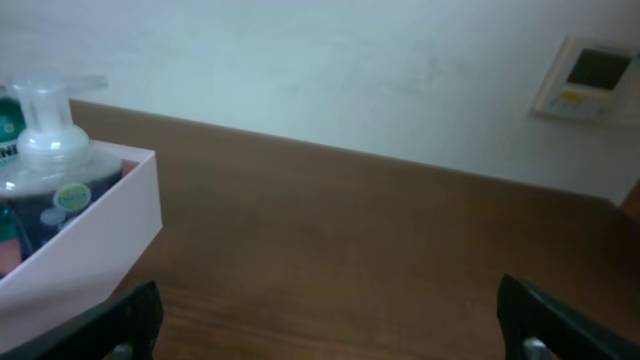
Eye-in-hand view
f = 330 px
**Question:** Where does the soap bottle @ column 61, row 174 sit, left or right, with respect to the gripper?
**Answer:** left

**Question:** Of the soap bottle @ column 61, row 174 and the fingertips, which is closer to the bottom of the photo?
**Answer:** the fingertips

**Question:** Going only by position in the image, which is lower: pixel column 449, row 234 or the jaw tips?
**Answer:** the jaw tips

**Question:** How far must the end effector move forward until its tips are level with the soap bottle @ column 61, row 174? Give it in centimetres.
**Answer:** 14.4

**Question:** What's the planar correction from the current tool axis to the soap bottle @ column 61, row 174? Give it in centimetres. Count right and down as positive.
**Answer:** (-18.9, 2.4)

